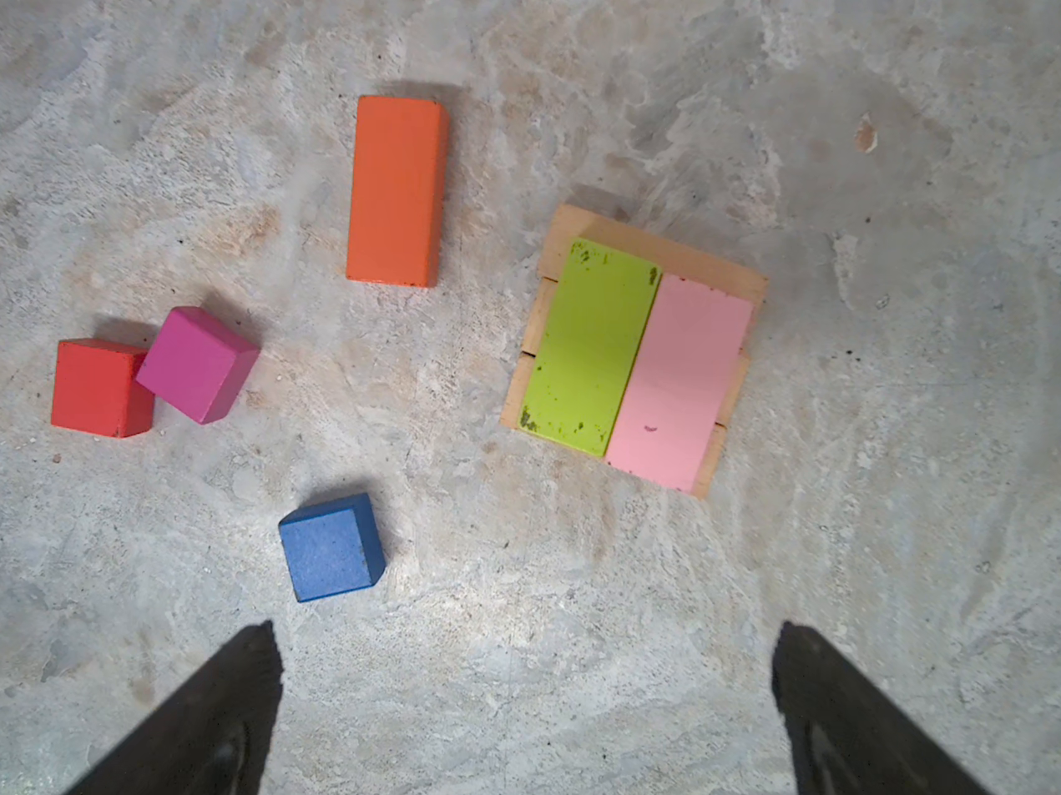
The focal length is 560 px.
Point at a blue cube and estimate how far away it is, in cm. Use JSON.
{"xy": [327, 548], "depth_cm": 20.4}
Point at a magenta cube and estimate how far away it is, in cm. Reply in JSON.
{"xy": [198, 364], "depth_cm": 20.4}
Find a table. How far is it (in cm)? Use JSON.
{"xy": [1049, 148], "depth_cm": 19.1}
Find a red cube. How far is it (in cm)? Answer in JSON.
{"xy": [98, 389], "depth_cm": 20.8}
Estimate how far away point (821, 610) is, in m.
0.206
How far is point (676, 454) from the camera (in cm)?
17.7
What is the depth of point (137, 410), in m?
0.214
